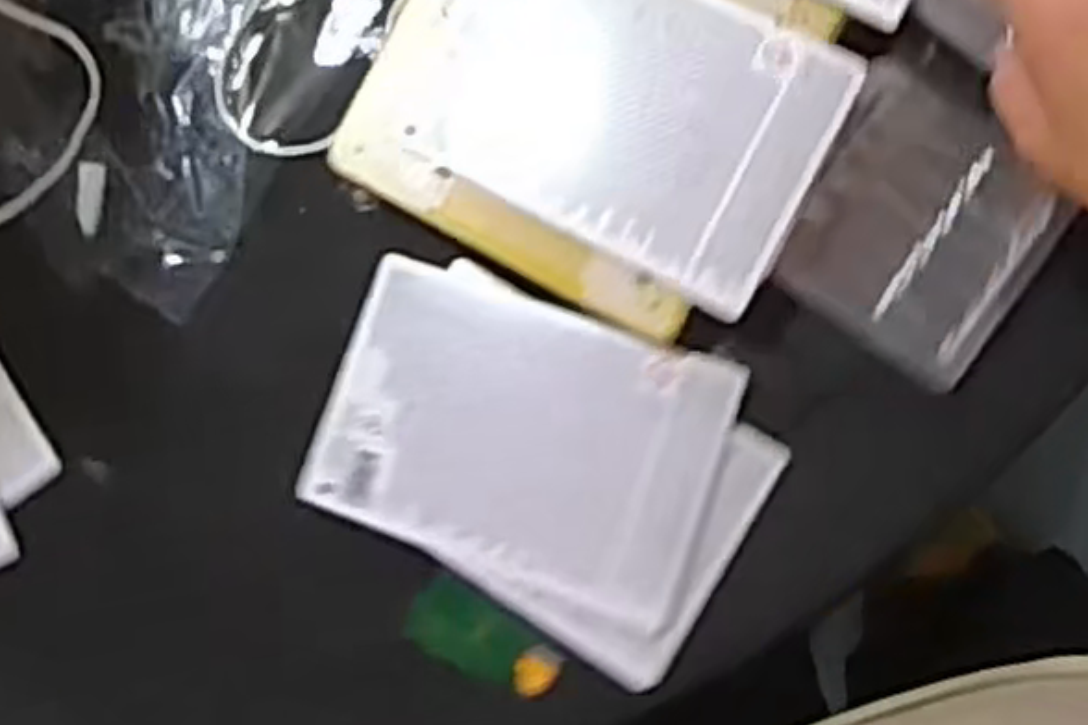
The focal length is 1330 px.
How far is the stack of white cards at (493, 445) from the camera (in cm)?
57.9
